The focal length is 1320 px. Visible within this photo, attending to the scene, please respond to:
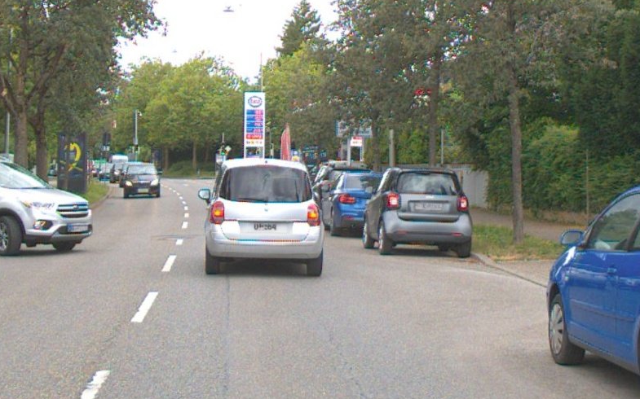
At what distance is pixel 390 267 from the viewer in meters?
20.1

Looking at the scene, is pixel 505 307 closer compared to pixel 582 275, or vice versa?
pixel 582 275

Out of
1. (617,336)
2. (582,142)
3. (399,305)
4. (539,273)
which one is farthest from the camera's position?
(582,142)

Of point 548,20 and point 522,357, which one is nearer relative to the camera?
point 522,357

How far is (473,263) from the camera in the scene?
2142 cm

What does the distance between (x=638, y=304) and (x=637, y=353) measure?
1.07 feet

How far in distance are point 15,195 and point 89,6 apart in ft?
62.9

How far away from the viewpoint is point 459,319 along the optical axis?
13.4 metres

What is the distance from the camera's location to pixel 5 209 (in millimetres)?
23455

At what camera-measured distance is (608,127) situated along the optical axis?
28912mm

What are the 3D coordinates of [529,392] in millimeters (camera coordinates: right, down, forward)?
(1440, 1260, 9111)

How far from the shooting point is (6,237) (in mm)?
23167

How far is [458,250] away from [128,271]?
8097mm

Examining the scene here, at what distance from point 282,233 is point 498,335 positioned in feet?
18.6

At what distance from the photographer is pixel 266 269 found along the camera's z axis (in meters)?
19.0

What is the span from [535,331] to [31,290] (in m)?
6.73

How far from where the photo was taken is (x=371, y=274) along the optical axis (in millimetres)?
18588

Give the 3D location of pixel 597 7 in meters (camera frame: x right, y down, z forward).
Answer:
(5.24, -3.46, 24.83)

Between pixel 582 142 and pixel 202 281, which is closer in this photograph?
pixel 202 281

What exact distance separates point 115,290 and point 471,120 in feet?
65.0

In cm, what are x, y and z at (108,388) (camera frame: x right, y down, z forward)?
(-143, 122, 896)

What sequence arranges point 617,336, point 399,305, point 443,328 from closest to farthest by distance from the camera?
point 617,336, point 443,328, point 399,305

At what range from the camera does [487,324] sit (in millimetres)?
13020
